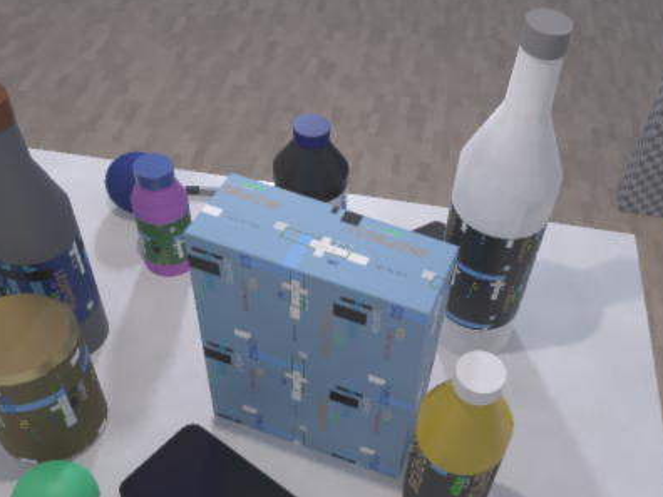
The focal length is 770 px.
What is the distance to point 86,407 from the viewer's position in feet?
1.860

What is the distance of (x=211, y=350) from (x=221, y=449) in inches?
3.46

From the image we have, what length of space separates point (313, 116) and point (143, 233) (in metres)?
0.174

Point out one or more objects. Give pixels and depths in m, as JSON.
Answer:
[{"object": "bottle", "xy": [457, 449], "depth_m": 0.453}, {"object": "box", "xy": [317, 320], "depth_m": 0.475}]

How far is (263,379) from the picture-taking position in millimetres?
547

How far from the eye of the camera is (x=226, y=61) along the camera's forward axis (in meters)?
2.402

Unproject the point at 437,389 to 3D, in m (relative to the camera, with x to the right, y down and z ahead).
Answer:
(0.066, 0.088, 0.474)

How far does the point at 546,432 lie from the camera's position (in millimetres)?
606

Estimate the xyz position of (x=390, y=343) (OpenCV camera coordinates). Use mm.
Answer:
(36, 58, 462)

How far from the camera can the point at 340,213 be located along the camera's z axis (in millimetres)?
482

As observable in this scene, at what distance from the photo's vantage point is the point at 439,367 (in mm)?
649

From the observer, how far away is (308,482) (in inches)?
22.66

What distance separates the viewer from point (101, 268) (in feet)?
2.347
